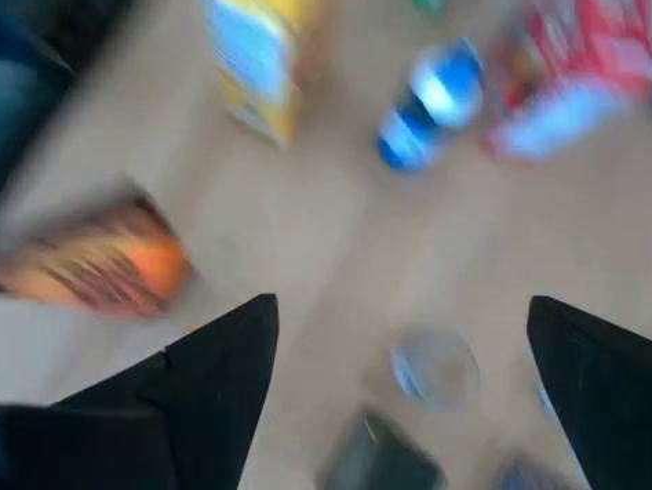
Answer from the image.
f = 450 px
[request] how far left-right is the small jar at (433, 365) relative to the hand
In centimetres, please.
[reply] 2.5 cm to the right.
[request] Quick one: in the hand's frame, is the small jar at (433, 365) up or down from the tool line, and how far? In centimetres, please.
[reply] Move 8.9 cm down.
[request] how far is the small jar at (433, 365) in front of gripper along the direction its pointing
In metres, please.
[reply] 0.102 m more.
